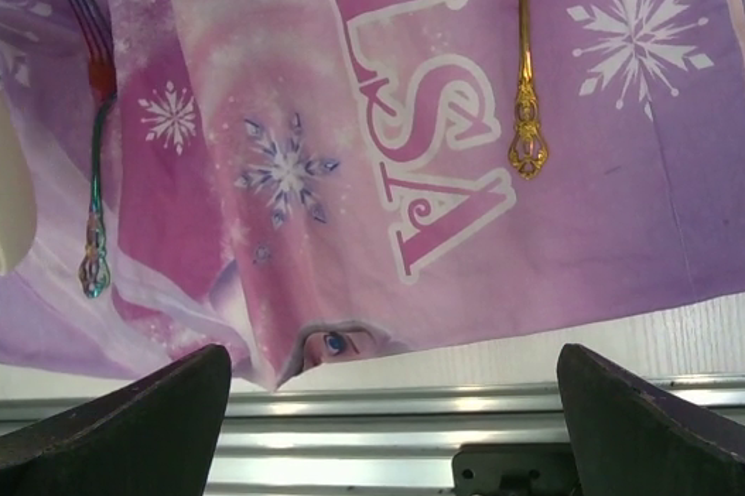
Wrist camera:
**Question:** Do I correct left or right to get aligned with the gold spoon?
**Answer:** Right.

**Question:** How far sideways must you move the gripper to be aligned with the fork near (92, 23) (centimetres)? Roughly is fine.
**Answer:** 19 cm left.

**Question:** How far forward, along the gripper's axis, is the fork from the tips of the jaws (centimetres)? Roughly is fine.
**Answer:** 26 cm.

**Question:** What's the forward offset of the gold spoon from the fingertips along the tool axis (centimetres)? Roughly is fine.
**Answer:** 16 cm.

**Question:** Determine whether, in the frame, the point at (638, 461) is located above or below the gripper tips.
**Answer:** Below.

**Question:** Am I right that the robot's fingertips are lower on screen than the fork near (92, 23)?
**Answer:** Yes.

